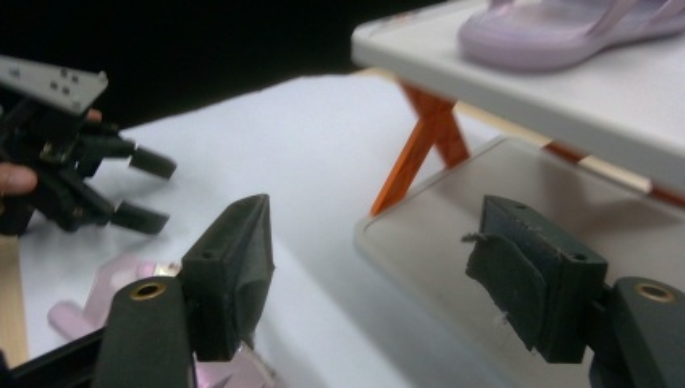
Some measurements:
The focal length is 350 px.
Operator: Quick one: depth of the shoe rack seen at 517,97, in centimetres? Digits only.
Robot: 13.8
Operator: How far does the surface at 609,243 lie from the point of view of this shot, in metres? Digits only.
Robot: 0.295
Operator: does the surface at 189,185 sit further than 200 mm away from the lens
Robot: yep
